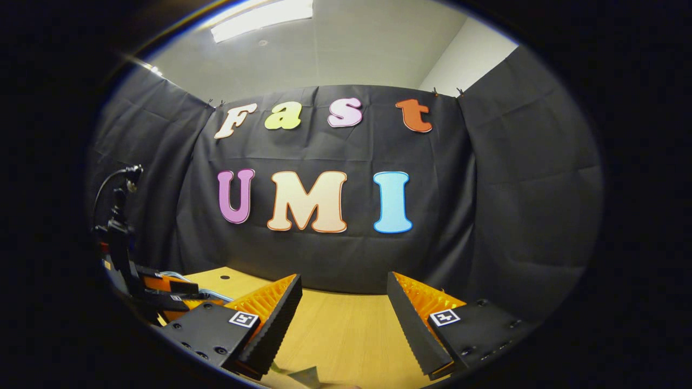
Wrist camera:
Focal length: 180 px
deeper of the spot at [368, 302] and the spot at [430, 221]: The spot at [430, 221].
depth to the spot at [456, 132]: 77.7 centimetres.
the spot at [359, 283] depth estimate: 72.9 centimetres.
point-to-point distance the spot at [418, 116]–the spot at [368, 302]: 112.2 centimetres.
distance camera to the spot at [413, 194]: 77.0 centimetres.
est. distance the spot at [413, 194] to the spot at [456, 132]: 51.9 centimetres.
Euclidean distance the spot at [430, 221] to the spot at [359, 283]: 47.2 centimetres.
range to the spot at [331, 226]: 78.0 centimetres.
